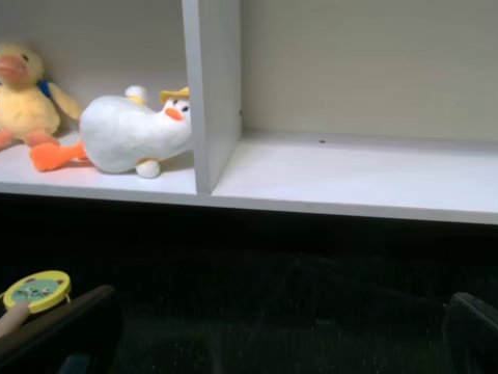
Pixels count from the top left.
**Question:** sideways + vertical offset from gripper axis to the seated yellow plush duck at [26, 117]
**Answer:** left by 29.7 cm and down by 3.5 cm

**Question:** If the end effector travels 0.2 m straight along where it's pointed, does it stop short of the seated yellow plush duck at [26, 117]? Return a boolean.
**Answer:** true

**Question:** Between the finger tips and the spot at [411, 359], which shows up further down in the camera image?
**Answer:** the spot at [411, 359]

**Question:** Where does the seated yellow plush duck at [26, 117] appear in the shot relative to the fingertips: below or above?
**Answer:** above

